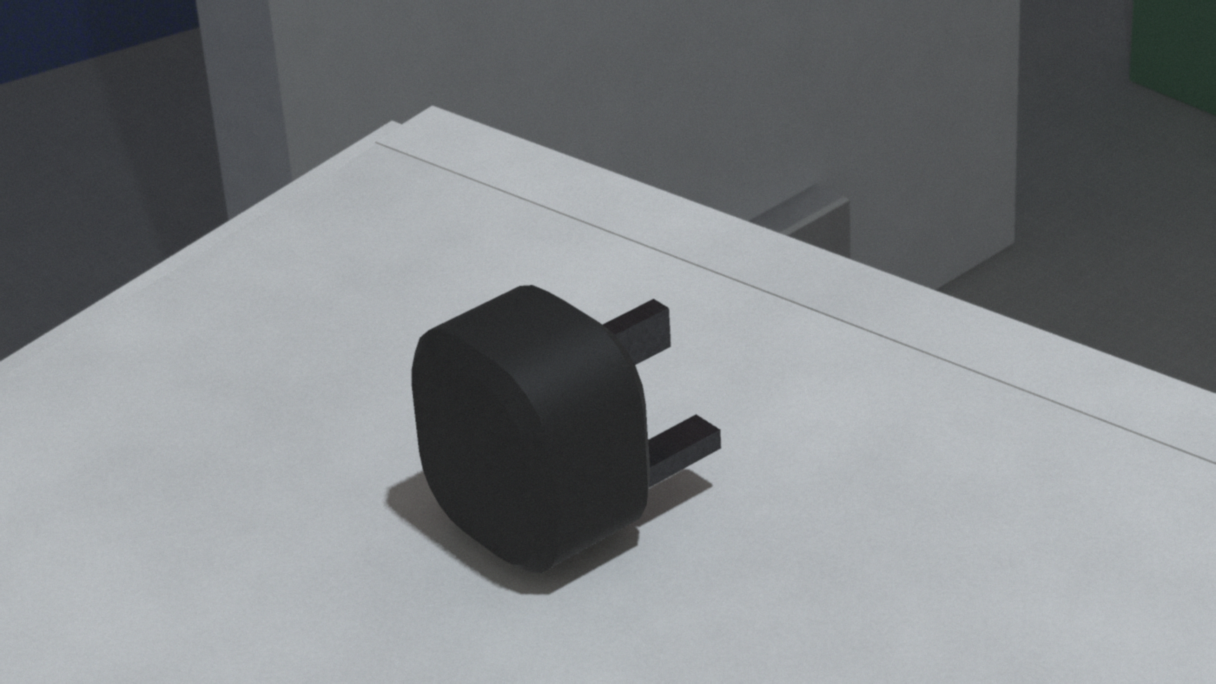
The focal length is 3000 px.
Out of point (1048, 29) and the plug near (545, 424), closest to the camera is the plug near (545, 424).
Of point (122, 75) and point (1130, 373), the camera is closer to point (1130, 373).
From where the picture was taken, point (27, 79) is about 11.4 feet away.
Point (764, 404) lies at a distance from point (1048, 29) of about 9.7 feet.
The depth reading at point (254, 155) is 7.7 feet.
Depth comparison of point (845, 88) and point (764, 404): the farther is point (845, 88).
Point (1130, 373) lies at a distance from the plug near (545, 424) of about 0.4 feet.
